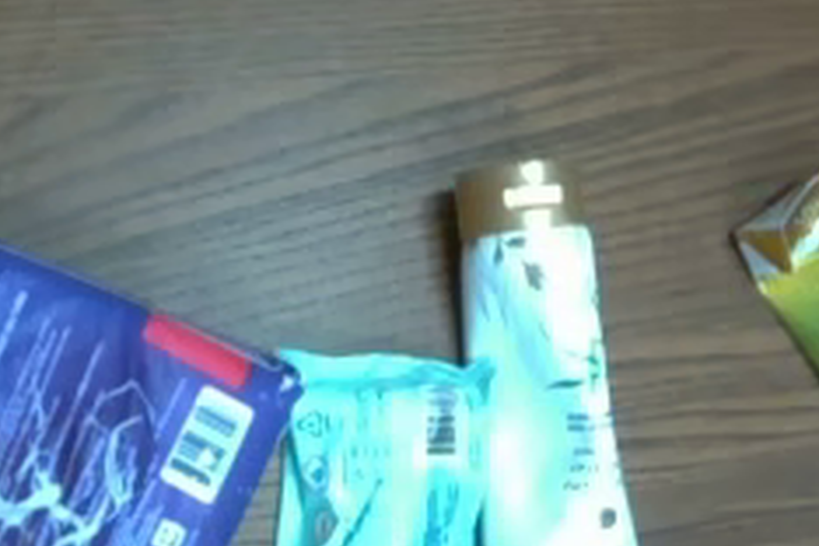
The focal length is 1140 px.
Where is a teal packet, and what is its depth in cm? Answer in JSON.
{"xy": [393, 407], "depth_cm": 40.8}
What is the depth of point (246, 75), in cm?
46.5
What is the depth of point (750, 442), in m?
0.457
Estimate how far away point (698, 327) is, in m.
0.467
